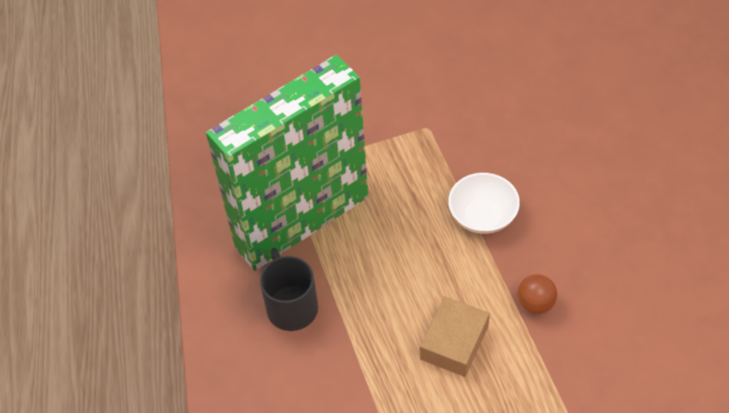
Camera distance of the mug at column 289, row 286, in m? Just the number. 1.72
What is the Euclidean distance between the box at column 291, row 161 and the bowl at column 483, row 202, in m? Just the number. 0.34
Is the separation between the ball at column 537, row 293 and the camera under 3m? yes
Distance, pixel column 552, row 349 to the mug at column 289, row 286, in m? Just the number. 0.39
If I'm looking through this camera, how far away is pixel column 334, row 242, in m? Just the number. 1.76
